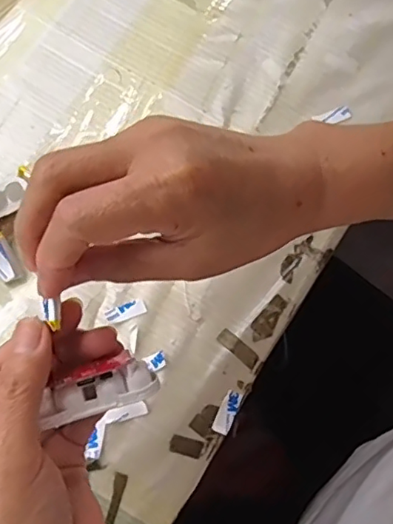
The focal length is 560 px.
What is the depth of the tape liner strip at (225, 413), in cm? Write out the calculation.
Edges: (236, 391), (218, 434)
Actual size ≈ 2.9 cm
Size in pixels = √((236 - 218)² + (434 - 391)²) = 47 px
Distance from the camera = focal length × actual size / size in pixels = 560 × 2.9 / 47 = 34.6 cm
